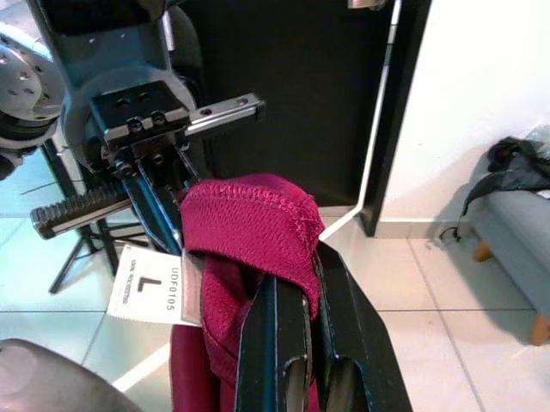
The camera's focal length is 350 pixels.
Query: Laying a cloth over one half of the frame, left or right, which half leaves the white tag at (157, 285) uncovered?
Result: right
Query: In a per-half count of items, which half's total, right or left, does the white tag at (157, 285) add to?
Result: left
